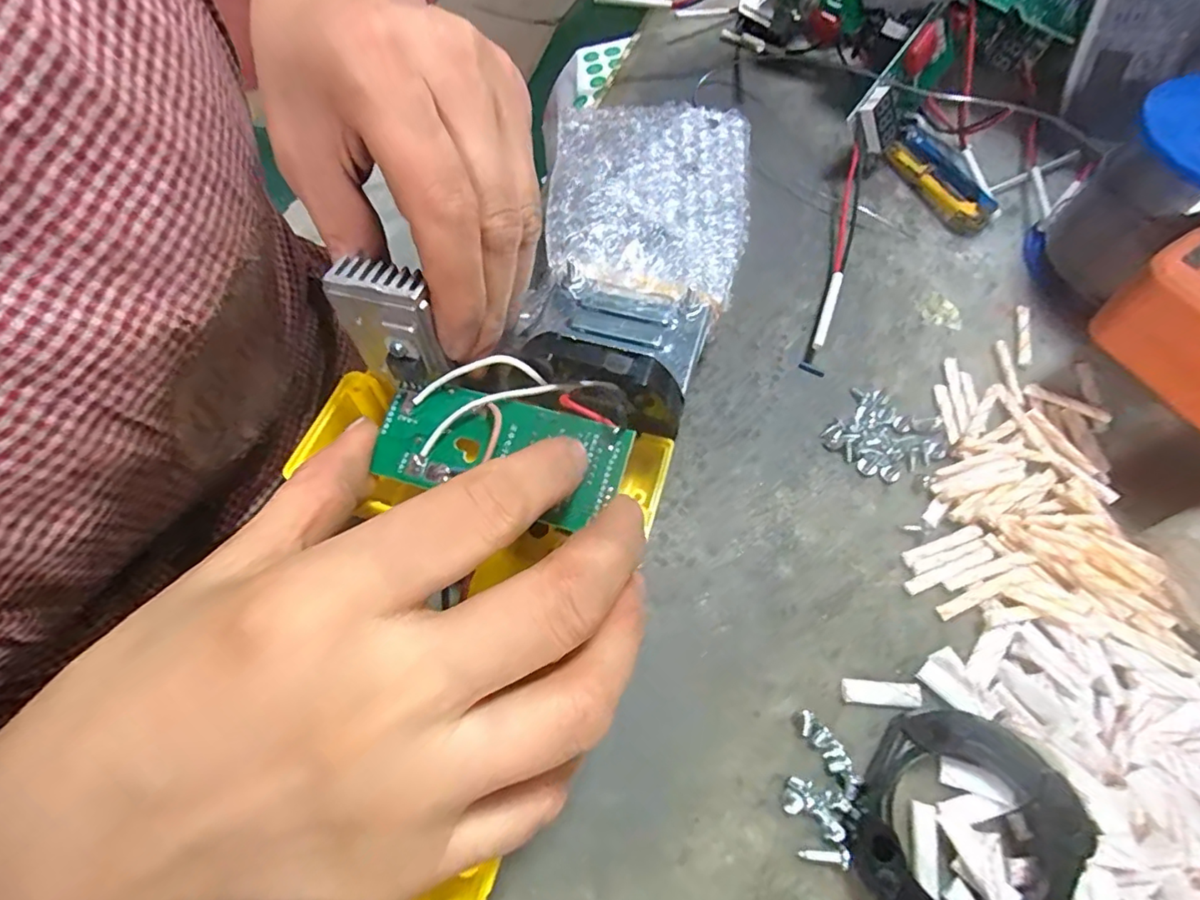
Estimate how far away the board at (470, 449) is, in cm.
16.8
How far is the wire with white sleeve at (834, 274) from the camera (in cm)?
24.0
